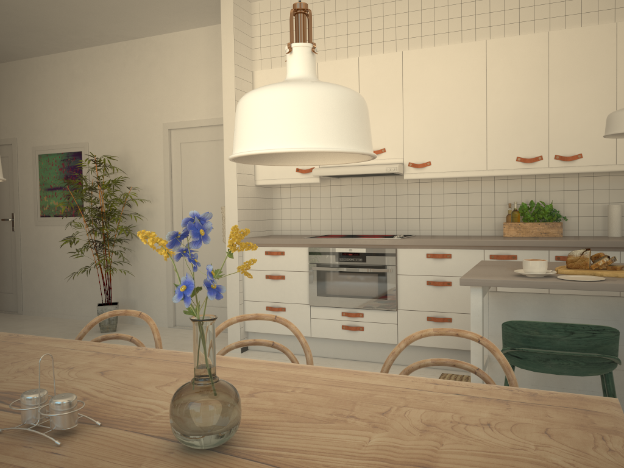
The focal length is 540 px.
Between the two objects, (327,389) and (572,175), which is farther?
(572,175)

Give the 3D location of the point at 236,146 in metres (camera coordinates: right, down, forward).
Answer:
(-0.11, -0.12, 0.79)

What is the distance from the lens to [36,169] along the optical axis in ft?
19.8

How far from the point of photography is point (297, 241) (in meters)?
4.16

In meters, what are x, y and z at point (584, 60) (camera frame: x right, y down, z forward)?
(1.79, -1.12, 3.56)

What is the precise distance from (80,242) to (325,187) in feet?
9.52

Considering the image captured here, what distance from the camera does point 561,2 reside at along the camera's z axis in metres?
3.61

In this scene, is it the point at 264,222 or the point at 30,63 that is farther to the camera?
the point at 30,63

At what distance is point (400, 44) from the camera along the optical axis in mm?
4049

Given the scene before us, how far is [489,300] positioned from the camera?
250cm

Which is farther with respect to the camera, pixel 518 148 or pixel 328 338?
pixel 328 338

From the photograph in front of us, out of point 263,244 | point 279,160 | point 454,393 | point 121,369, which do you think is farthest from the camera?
point 263,244

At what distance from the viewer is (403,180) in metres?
4.41

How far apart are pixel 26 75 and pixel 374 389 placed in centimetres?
629

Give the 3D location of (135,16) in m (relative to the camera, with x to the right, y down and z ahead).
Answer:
(-1.57, -1.90, 4.82)

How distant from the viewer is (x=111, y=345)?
5.21ft

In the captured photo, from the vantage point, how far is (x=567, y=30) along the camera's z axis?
3594 millimetres

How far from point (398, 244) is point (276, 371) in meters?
2.65

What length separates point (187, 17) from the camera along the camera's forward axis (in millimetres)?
4855

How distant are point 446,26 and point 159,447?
3.74 metres

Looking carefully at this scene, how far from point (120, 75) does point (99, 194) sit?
1.30 meters

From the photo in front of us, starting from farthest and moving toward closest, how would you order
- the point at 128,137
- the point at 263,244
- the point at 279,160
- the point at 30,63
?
1. the point at 30,63
2. the point at 128,137
3. the point at 263,244
4. the point at 279,160

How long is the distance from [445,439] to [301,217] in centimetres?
392
